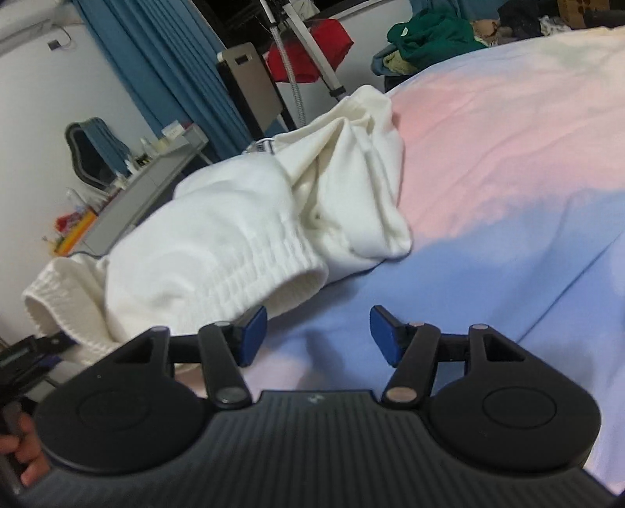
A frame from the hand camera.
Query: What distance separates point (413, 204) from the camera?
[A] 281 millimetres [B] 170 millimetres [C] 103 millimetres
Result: A
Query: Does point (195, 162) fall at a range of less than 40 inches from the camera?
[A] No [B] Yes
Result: A
